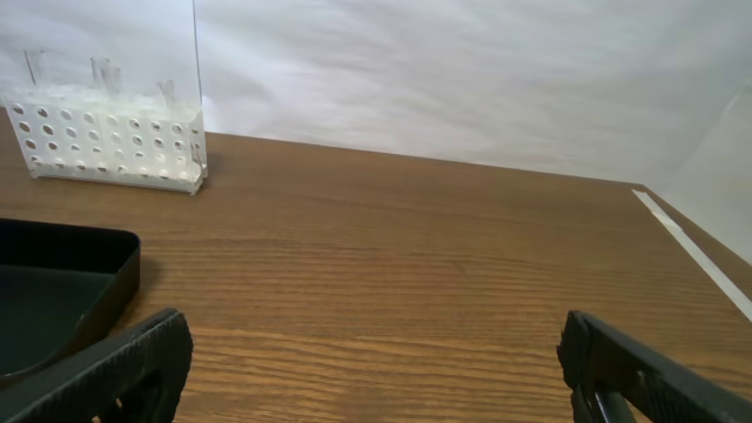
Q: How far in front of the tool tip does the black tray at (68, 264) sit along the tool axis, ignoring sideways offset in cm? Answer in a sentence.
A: To be level with the black tray, the gripper must still advance 18.6 centimeters.
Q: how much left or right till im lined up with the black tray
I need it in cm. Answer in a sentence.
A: The side offset from the fingertips to the black tray works out to 26.2 centimeters left.
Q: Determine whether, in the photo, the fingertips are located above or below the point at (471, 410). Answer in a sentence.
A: In the photo, the fingertips are above the point at (471, 410).
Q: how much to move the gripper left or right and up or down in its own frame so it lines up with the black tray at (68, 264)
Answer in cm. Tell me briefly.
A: You'd move 26.2 centimeters left and 11.6 centimeters down.
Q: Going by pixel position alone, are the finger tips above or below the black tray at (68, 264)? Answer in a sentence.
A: In the picture, the finger tips are below the black tray at (68, 264).
